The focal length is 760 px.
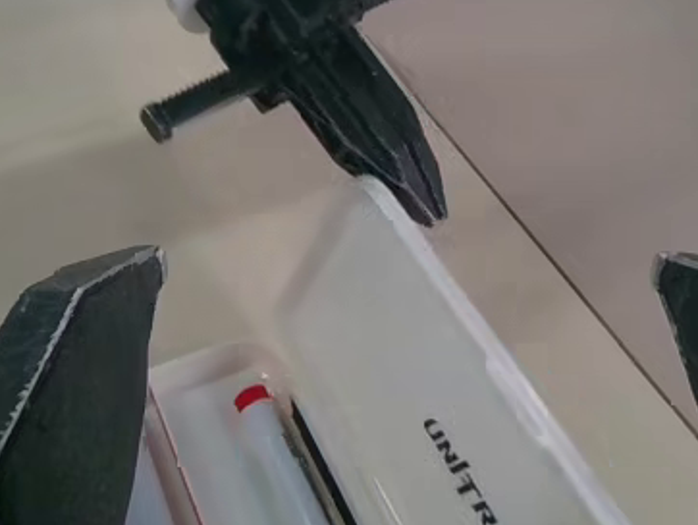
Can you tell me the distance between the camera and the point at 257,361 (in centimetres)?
30.9

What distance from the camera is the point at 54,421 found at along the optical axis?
2.70 inches

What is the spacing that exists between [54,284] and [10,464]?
0.070 feet

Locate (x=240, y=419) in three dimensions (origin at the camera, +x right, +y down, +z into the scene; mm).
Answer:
(-40, 59, 294)

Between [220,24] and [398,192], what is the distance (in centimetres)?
8.2

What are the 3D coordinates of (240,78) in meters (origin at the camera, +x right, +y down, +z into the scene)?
(-0.036, -0.062, 0.252)

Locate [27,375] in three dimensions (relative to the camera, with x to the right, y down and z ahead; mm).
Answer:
(-27, 10, 66)

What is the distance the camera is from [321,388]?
0.295 meters

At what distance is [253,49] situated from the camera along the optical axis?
0.819 feet

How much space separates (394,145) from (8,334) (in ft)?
0.631

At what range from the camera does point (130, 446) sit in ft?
0.295

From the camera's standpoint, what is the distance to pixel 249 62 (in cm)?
25.2

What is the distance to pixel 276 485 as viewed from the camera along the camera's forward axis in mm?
281

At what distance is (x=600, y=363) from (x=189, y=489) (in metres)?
0.177

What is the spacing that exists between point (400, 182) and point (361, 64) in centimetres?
4.2

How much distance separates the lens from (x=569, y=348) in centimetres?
33.6

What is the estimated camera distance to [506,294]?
34.9cm

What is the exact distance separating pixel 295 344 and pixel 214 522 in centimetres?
7.2
